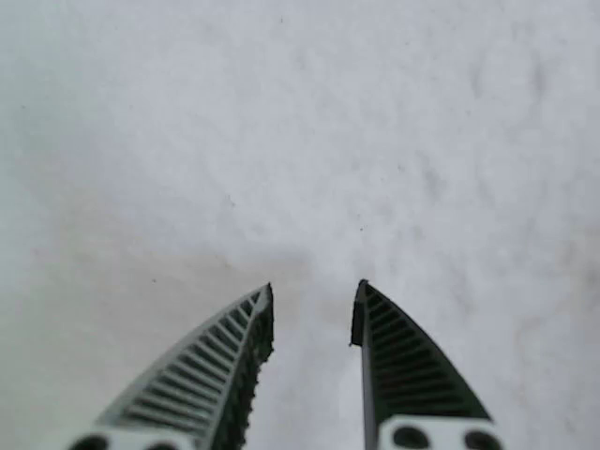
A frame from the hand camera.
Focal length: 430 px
* **spatial distance pixel (352, 251) to pixel (568, 316) (m):** 0.073
* **pixel (568, 316) depth from viewpoint (m):** 0.139
* **pixel (439, 89) depth (from camera) (m):** 0.141
* **depth to pixel (105, 261) (m):** 0.150
* **pixel (119, 113) camera distance (m):** 0.146
* **distance pixel (454, 129) to pixel (105, 261) (m):** 0.127
* **camera range to pixel (454, 129) (m):** 0.141
